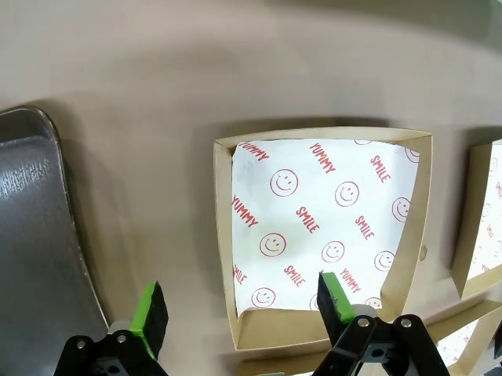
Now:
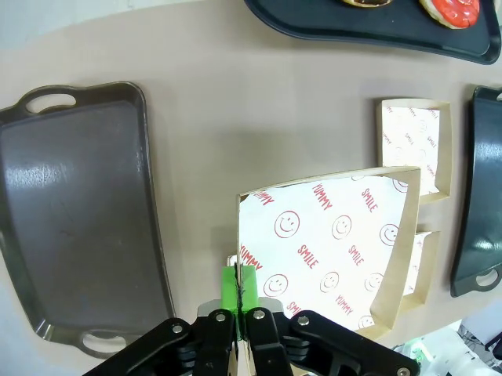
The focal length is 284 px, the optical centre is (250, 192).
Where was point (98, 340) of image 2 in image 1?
out of view
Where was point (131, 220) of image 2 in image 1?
[80, 322]
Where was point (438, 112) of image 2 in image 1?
out of view
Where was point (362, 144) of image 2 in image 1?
[448, 205]
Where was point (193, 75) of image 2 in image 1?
[155, 80]
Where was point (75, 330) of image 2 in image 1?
out of view
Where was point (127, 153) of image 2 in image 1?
[53, 229]
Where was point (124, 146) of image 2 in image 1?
[46, 216]
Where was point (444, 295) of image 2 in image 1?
[484, 354]
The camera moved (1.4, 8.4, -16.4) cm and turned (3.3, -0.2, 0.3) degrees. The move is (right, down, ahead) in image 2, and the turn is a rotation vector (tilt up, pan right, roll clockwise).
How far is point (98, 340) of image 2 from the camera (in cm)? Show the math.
Match in image 1: out of view, so can't triangulate
Depth by eye ≈ 38.6 cm
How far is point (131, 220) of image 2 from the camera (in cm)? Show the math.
Match in image 1: (80, 322)
Lens distortion: too large to triangulate
Depth by eye ≈ 34.8 cm
